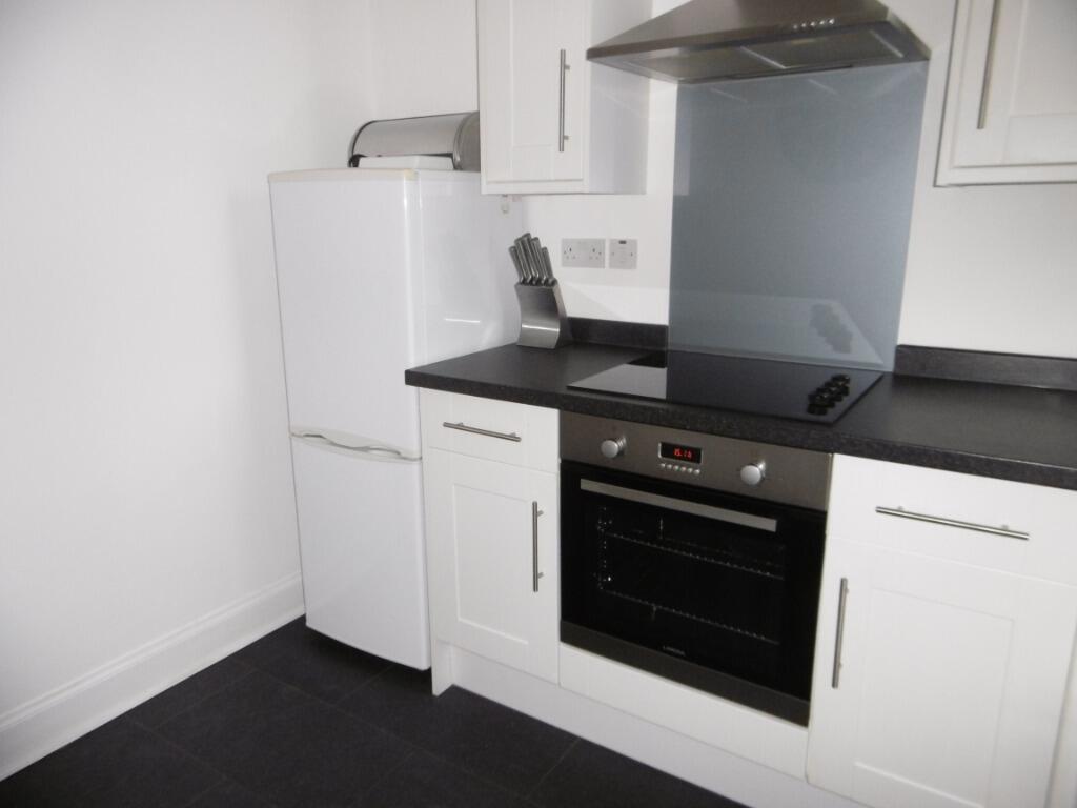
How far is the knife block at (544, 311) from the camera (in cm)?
224.2
